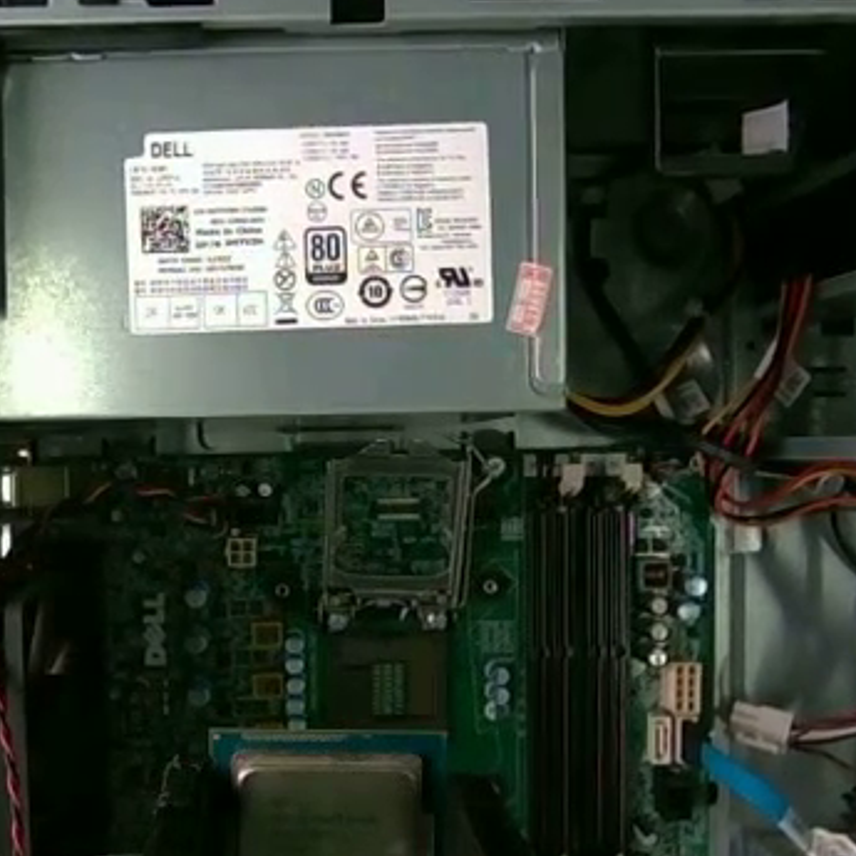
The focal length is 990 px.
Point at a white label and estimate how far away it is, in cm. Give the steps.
Pixel: (266, 229)
Opposite edges: (128, 234), (490, 222)
Span in pixels = sqrt((490 - 128)^2 + (234 - 222)^2) = 362 px
Real span ≈ 7.7 cm
Depth = focal length * real span / span in pixels = 990 * 7.7 / 362 = 21.1 cm
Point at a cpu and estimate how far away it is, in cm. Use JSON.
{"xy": [323, 847], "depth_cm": 15.7}
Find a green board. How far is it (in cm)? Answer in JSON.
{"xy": [219, 624], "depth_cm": 35.5}
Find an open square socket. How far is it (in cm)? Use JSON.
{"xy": [390, 514], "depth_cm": 35.3}
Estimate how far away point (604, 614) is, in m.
0.351
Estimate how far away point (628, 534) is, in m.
0.350
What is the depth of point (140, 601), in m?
0.356
